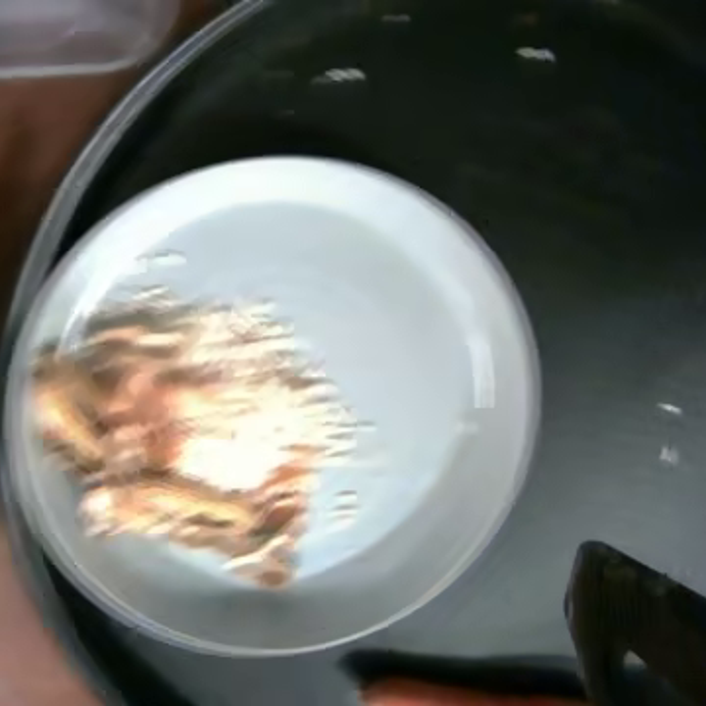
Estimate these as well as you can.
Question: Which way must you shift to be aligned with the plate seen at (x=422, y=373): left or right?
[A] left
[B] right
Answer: B

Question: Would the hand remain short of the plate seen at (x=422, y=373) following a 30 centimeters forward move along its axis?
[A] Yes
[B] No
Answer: B

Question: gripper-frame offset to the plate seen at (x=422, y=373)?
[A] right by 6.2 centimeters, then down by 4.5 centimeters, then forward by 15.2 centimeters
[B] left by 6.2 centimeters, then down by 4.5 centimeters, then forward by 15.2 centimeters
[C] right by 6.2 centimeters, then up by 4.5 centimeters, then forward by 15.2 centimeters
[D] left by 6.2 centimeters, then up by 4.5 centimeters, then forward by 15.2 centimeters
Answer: A

